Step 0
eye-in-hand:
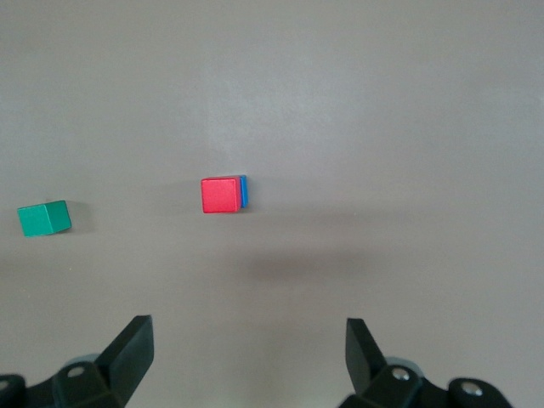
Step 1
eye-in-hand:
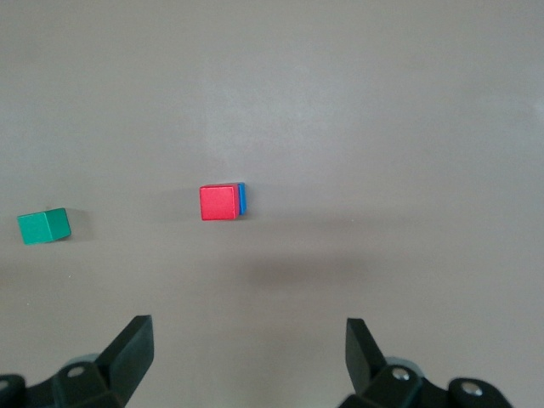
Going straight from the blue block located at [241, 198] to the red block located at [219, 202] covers 6.1 cm.
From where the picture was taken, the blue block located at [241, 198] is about 52.6 cm away.
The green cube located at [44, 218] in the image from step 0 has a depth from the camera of 53.3 cm.
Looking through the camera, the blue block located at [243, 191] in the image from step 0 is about 51.6 cm away.
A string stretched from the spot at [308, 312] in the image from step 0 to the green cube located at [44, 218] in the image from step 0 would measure 47.3 cm.
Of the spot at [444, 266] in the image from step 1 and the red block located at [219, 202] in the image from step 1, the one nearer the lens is the red block located at [219, 202] in the image from step 1.
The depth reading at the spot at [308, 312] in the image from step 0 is 59.3 cm.
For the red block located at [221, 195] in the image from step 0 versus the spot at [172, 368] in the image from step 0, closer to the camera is the red block located at [221, 195] in the image from step 0.
